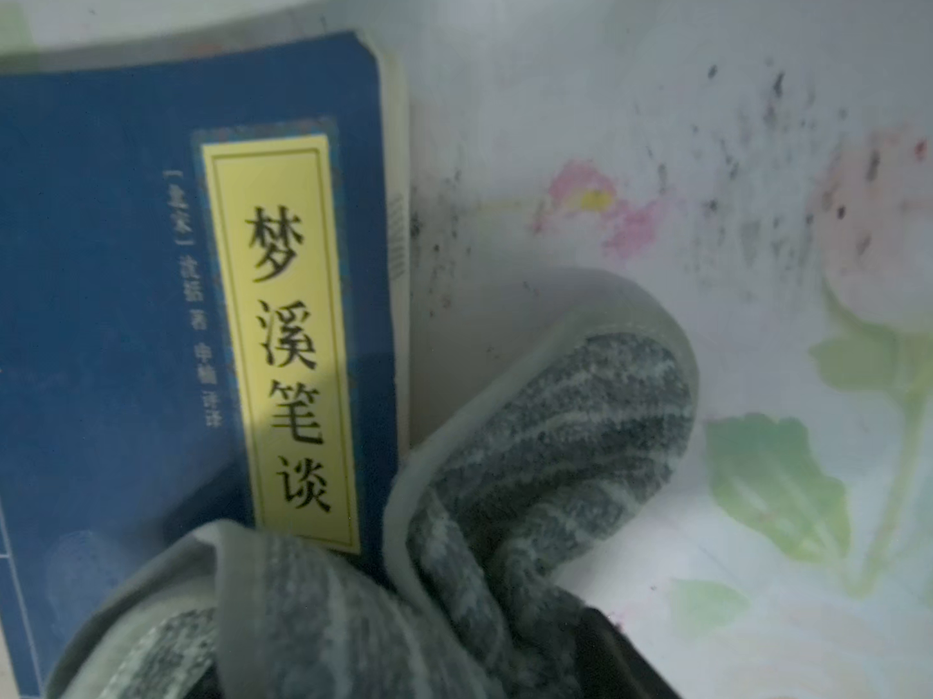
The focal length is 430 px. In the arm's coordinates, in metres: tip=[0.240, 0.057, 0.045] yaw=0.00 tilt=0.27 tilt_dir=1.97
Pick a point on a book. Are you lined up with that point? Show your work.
Book: at (154, 224)
Where the gripper would land: (438, 534)
Error right in the image ≈ -0.064 m
Error up in the image ≈ 0.079 m
Image right, in the arm's axes = (cos(yaw), sin(yaw)) = (cos(0.00), sin(0.00)) = (1.000, 0.000)
Image up, in the arm's axes = (-sin(yaw), cos(yaw)) = (0.000, 1.000)
Move = error right × image right + error up × image up = -0.064 × (1.000, 0.000) + 0.079 × (0.000, 1.000) = (-0.064, 0.079) m
Target = tip + move = (0.240, 0.057) + (-0.064, 0.079) = (0.176, 0.136) m
Distance to move = √((-0.064)² + 0.079²) = 0.102 m
Lined up (within 0.02 m)? 0.102 ≥ 0.02, so no
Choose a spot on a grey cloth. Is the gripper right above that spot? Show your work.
Grey cloth: at (355, 669)
Where the gripper would land: (438, 534)
Error right in the image ≈ -0.010 m
Error up in the image ≈ 0.013 m (as if seen from straight overhead; perspective puts the point's pixel below the landing spot)
Image right, in the arm's axes = (cos(yaw), sin(yaw)) = (cos(0.00), sin(0.00)) = (1.000, 0.000)
Image up, in the arm's axes = (-sin(yaw), cos(yaw)) = (0.000, 1.000)
Move = error right × image right + error up × image up = -0.010 × (1.000, 0.000) + 0.013 × (0.000, 1.000) = (-0.010, 0.013) m
Target = tip + move = (0.240, 0.057) + (-0.010, 0.013) = (0.230, 0.070) m
Distance to move = √((-0.010)² + 0.013²) = 0.016 m
Lined up (within 0.02 m)? 0.016 < 0.02, so yes
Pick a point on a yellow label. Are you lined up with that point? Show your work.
Yellow label: at (269, 179)
Where the gripper would land: (438, 534)
Error right in the image ≈ -0.035 m
Error up in the image ≈ 0.087 m
Image right, in the arm's axes = (cos(yaw), sin(yaw)) = (cos(0.00), sin(0.00)) = (1.000, 0.000)
Image up, in the arm's axes = (-sin(yaw), cos(yaw)) = (0.000, 1.000)
Move = error right × image right + error up × image up = -0.035 × (1.000, 0.000) + 0.087 × (0.000, 1.000) = (-0.035, 0.087) m
Target = tip + move = (0.240, 0.057) + (-0.035, 0.087) = (0.205, 0.144) m
Distance to move = √((-0.035)² + 0.087²) = 0.094 m
Lined up (within 0.02 m)? 0.094 ≥ 0.02, so no
